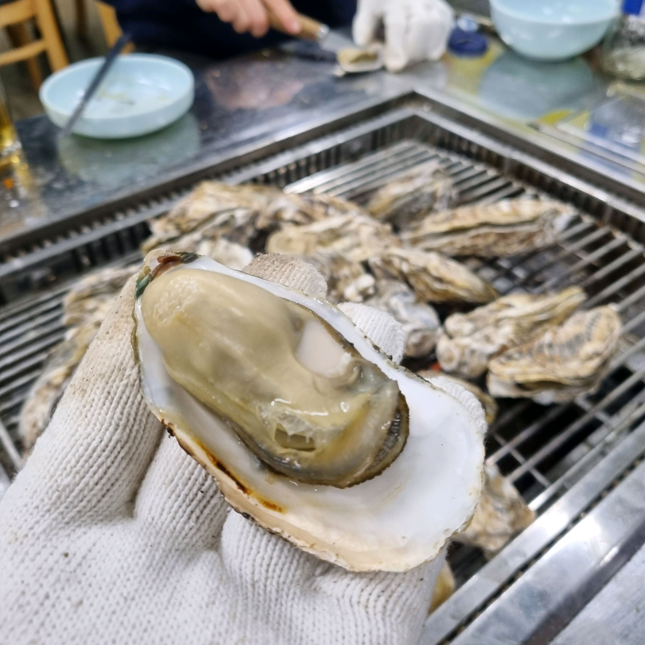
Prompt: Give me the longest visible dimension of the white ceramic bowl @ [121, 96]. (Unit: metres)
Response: 0.160 meters

